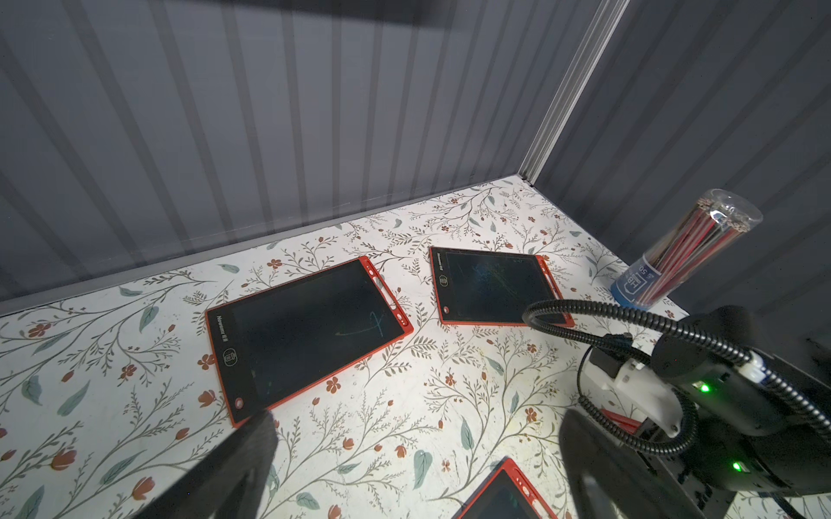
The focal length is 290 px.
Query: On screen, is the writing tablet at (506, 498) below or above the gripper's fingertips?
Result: below
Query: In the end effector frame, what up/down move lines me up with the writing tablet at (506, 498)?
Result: 25.0 centimeters down
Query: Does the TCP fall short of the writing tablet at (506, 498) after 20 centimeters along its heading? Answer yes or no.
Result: no
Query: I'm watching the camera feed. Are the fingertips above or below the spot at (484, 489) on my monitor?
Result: above
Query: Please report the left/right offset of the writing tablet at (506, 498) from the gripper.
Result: 9.3 centimeters to the right
